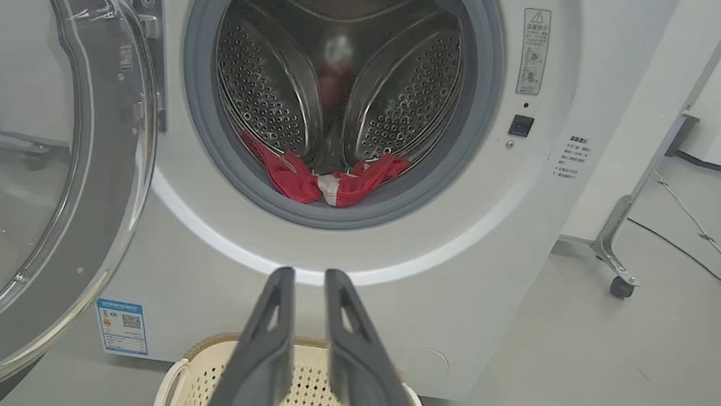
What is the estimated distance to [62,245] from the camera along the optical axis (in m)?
0.279

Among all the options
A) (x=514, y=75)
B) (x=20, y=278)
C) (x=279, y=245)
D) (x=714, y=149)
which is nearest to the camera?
(x=20, y=278)

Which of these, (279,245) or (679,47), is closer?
(279,245)

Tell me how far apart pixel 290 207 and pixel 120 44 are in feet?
0.890

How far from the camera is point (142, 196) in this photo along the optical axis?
0.911 ft

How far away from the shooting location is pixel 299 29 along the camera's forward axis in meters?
0.730

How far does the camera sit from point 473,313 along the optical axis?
1.817 ft

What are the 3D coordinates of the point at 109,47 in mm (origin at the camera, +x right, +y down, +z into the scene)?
(-165, -103, 257)

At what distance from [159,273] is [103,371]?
0.740 feet

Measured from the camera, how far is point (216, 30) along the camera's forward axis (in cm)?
40.0

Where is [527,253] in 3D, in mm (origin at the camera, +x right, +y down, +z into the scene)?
(204, 63, 513)

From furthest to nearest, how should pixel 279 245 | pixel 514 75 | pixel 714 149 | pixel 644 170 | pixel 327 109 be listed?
pixel 714 149 → pixel 644 170 → pixel 327 109 → pixel 279 245 → pixel 514 75

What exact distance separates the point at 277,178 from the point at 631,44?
15.38 inches

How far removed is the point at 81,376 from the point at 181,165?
15.13 inches

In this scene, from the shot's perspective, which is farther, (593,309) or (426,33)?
(593,309)

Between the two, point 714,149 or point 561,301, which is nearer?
point 561,301

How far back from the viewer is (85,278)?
25.3 centimetres

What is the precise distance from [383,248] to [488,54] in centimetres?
24.4

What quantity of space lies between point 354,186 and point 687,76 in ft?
3.206

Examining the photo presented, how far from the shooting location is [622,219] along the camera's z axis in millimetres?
1227

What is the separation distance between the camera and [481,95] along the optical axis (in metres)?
0.439

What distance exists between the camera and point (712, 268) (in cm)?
148.7

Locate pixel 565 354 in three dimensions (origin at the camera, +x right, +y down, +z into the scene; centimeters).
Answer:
(44.0, 32.7, 87.8)
